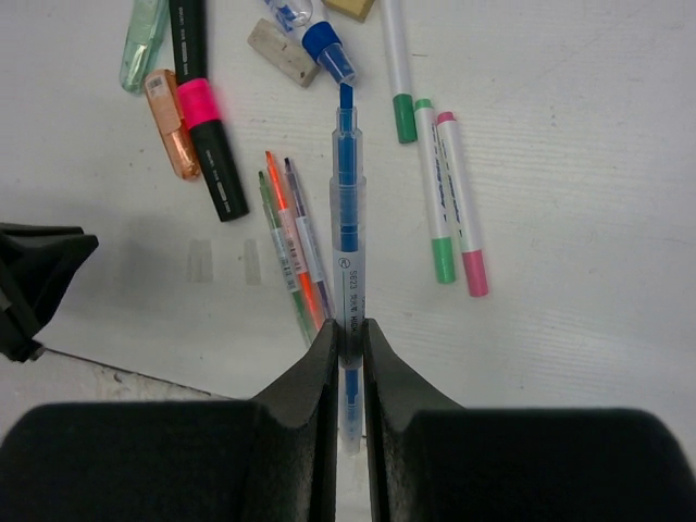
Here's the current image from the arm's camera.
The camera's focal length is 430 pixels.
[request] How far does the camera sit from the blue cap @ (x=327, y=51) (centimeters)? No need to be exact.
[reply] About 28 cm.
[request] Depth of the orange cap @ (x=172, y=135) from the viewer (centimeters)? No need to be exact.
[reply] I'd say 32 cm.
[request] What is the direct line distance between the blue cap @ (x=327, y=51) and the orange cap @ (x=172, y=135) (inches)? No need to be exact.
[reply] Looks like 5 in.
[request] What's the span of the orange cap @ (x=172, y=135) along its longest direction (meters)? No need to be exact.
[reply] Roughly 0.09 m at its longest.
